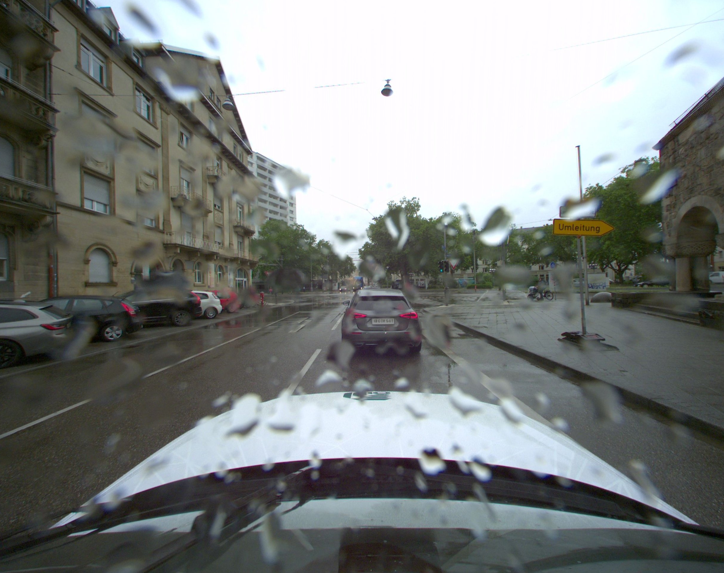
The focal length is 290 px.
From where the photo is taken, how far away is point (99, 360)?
30.6ft

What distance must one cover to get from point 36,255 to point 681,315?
24.0m

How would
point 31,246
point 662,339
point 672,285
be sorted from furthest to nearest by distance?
point 31,246
point 672,285
point 662,339

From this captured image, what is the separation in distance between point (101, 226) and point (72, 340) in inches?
461

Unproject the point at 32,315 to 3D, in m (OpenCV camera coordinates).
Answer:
(-7.73, 0.67, 6.79)

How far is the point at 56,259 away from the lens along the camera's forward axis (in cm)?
1333

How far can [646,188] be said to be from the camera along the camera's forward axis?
556 cm

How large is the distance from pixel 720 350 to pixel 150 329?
16.5m

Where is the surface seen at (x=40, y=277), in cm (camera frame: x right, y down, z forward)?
(-1407, -39, 1266)

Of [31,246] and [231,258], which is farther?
[231,258]

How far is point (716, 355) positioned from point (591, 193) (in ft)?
11.7

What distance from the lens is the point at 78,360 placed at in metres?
7.24

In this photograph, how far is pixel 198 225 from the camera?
2492 cm

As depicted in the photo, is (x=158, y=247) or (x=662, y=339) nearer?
(x=662, y=339)

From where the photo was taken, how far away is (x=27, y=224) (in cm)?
1206

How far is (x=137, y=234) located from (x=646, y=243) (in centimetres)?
2343

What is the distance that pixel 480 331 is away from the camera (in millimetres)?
8483

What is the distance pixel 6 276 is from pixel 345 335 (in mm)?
15492

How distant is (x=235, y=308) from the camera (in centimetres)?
1859

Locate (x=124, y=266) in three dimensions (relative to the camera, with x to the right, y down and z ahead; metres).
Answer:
(-14.05, -1.19, 17.07)

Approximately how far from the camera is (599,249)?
50.7m

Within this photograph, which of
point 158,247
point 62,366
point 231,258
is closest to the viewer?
point 62,366
